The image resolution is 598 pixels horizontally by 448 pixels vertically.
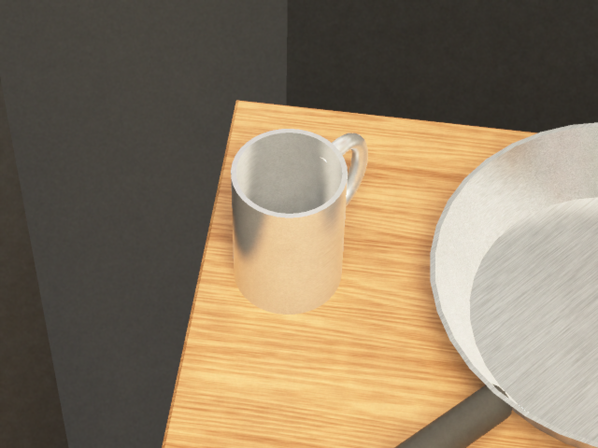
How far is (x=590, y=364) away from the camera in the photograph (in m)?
0.97

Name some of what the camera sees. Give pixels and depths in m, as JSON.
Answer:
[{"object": "mug", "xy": [298, 244], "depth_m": 0.941}]

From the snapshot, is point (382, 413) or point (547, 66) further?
point (547, 66)

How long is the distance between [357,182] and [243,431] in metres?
0.17

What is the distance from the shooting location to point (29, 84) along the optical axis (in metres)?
2.36

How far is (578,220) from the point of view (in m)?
1.04

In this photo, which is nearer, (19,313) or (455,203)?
(455,203)

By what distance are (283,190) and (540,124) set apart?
2.052 ft

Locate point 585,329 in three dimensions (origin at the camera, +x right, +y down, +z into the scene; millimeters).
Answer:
(170, 63, 985)

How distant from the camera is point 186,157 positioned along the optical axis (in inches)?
89.60

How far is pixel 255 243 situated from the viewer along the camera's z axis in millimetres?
949

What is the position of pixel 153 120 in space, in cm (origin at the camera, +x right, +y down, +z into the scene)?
(-20.3, -14.4, 231.7)

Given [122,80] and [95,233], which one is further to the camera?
[122,80]

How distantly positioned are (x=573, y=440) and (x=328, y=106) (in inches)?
29.29

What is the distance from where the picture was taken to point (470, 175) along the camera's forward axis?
1005 mm

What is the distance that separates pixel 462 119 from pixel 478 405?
2.343 feet

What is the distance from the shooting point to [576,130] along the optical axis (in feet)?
3.38

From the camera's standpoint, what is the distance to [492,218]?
1.02 metres
